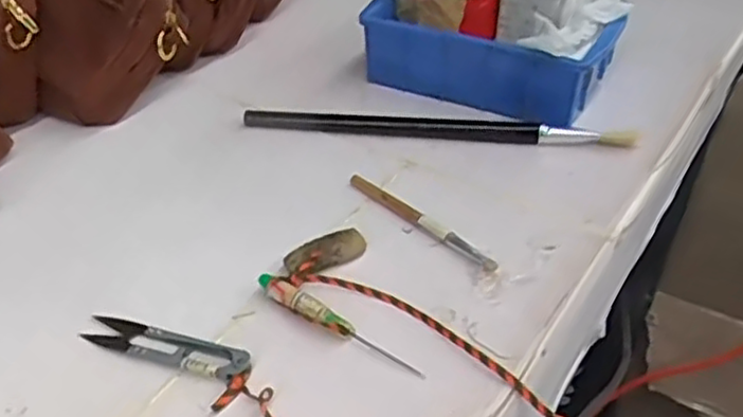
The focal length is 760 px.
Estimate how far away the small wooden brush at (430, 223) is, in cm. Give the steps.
Edges: (350, 178), (497, 268)
Real size parallel to the image plane ~ 11.5 cm
Size in pixels = sqrt((497 - 350)**2 + (268 - 178)**2) = 172 px
Depth = focal length * real size / size in pixels = 760 * 11.5 / 172 = 50.8 cm
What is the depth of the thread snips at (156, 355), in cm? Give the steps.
Edges: (83, 333), (240, 374)
Real size parallel to the image plane ~ 9.0 cm
Size in pixels = sqrt((240 - 83)**2 + (374 - 333)**2) = 162 px
Depth = focal length * real size / size in pixels = 760 * 9.0 / 162 = 42.2 cm
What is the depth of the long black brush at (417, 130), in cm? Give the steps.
Edges: (242, 120), (639, 137)
Real size parallel to the image plane ~ 30.2 cm
Size in pixels = sqrt((639 - 242)**2 + (137 - 120)**2) = 397 px
Depth = focal length * real size / size in pixels = 760 * 30.2 / 397 = 57.8 cm
